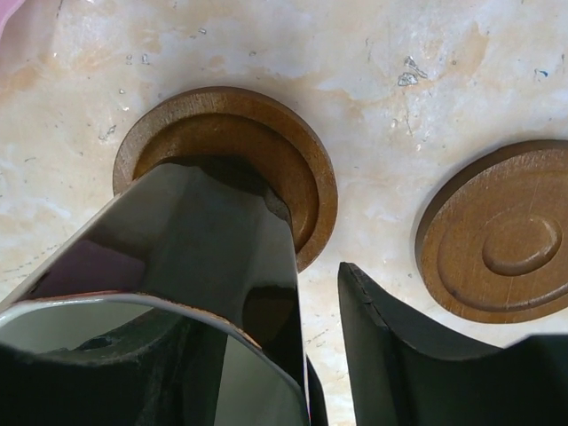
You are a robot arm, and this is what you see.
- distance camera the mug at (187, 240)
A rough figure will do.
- The estimated depth of the mug at (187, 240) from the camera is 0.11m.
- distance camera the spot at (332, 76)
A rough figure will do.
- The estimated depth of the spot at (332, 76) from the camera is 0.17m.
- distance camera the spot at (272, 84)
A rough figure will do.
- The estimated depth of the spot at (272, 84) from the camera is 0.17m.
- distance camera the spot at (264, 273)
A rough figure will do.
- The estimated depth of the spot at (264, 273) from the camera is 0.12m.
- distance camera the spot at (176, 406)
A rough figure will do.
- The estimated depth of the spot at (176, 406) from the camera is 0.08m.
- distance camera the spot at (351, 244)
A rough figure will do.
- The estimated depth of the spot at (351, 244) from the camera is 0.21m.
